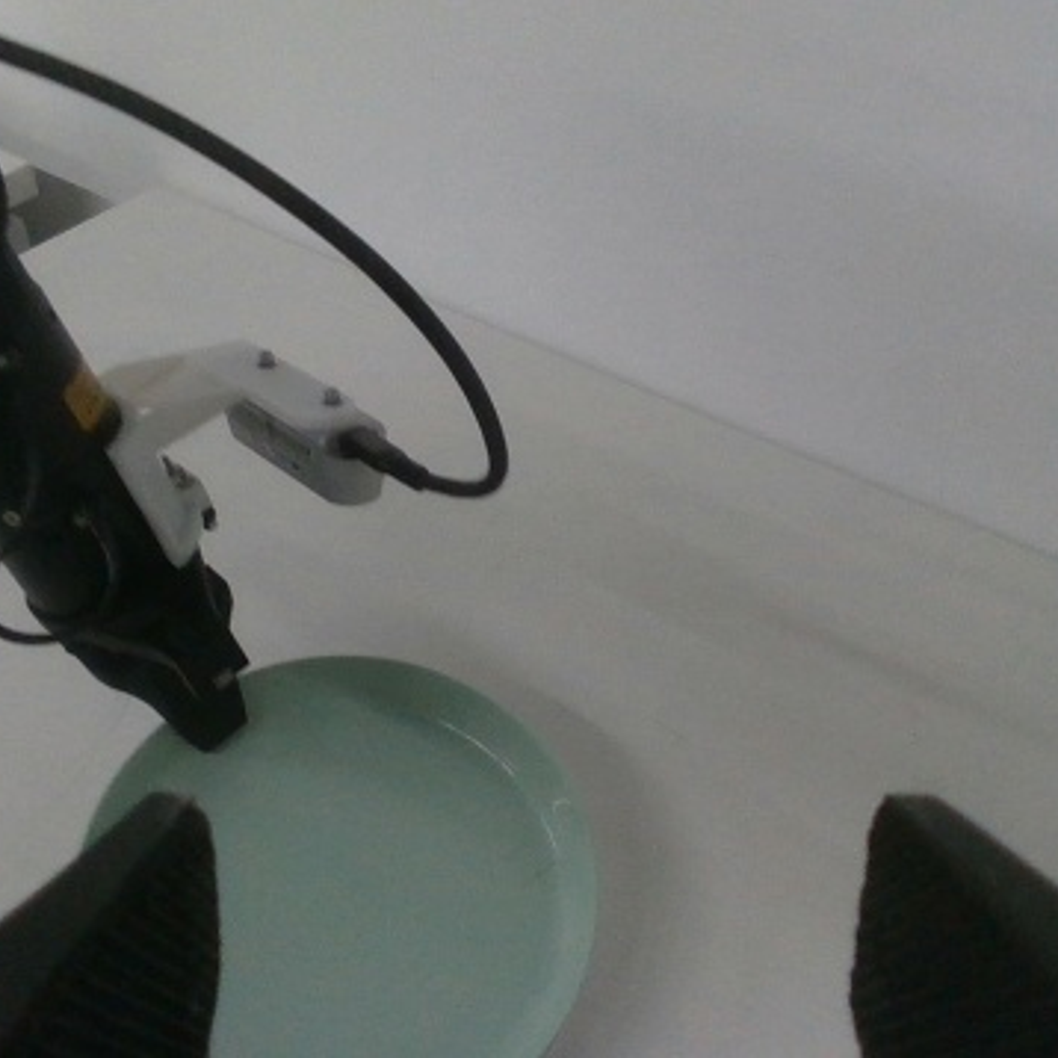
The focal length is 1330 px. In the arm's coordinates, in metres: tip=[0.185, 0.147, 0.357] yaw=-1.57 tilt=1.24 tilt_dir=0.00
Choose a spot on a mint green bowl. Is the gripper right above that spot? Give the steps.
Mint green bowl: at (388, 796)
Going straight down, the gripper lands: below the image
Offset right in the image ≈ -0.047 m
Offset up in the image ≈ 0.280 m
Image right, in the arm's axes = (cos(yaw), sin(yaw)) = (cos(-1.57), sin(-1.57)) = (0.001, -1.000)
Image up, in the arm's axes = (-sin(yaw), cos(yaw)) = (1.000, 0.001)
Move = offset right × image right + offset up × image up = -0.047 × (0.001, -1.000) + 0.280 × (1.000, 0.001) = (0.280, 0.047) m
New position = tip + move = (0.185, 0.147) + (0.280, 0.047) = (0.465, 0.194) m
Length of the move = √(0.280² + 0.047²) = 0.284 m
Lined up (within 0.02 m)? 0.284 ≥ 0.02, so no
